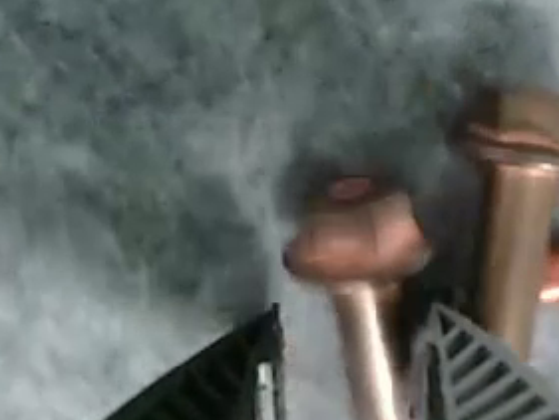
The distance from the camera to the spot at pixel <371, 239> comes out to 10.7 cm.
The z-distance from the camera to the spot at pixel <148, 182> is 10.9 cm.
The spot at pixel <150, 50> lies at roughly 10.5 cm from the camera.
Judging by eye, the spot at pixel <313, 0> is 10.6 cm from the camera.
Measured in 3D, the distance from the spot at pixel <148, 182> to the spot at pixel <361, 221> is 2.6 cm.
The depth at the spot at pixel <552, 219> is 11.7 cm.
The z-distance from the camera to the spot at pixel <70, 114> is 10.6 cm.
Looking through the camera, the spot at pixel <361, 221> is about 10.7 cm away.
